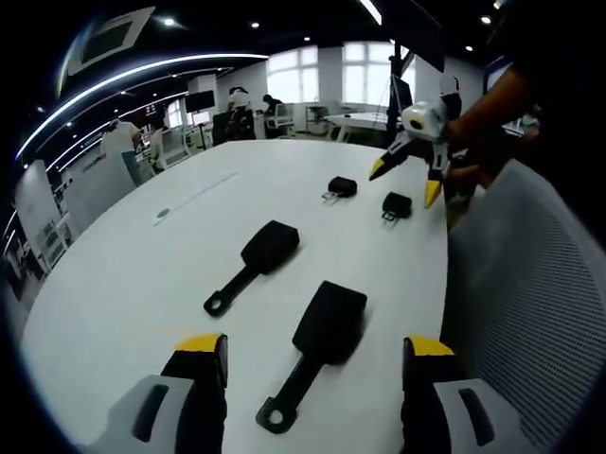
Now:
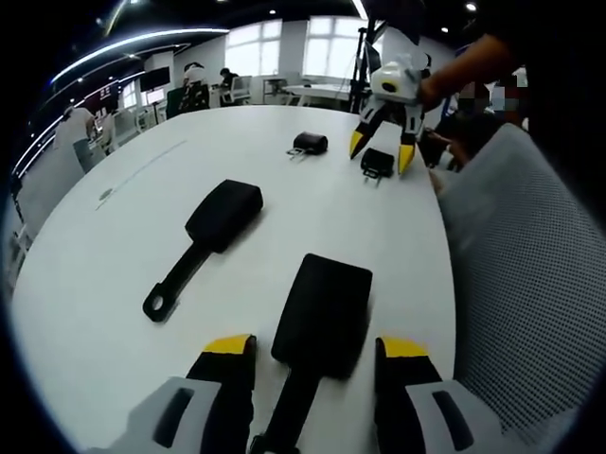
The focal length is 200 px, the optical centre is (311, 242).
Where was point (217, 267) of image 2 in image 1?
[263, 285]
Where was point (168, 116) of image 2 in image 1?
[214, 140]
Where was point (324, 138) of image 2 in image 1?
[353, 183]
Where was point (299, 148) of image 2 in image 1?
[332, 191]
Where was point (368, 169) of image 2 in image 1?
[388, 212]
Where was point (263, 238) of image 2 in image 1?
[298, 267]
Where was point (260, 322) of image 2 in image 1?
[289, 323]
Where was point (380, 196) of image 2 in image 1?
[394, 235]
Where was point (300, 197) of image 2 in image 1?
[329, 236]
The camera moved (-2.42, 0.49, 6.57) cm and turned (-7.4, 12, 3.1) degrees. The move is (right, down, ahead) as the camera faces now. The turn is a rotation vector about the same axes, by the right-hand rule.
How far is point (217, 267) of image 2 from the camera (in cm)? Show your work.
In image 1: (263, 285)
Lens distortion: too large to triangulate
Depth ~ 15.7 cm
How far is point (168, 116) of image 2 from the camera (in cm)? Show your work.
In image 1: (214, 140)
Lens distortion: too large to triangulate
Depth ~ 172.1 cm
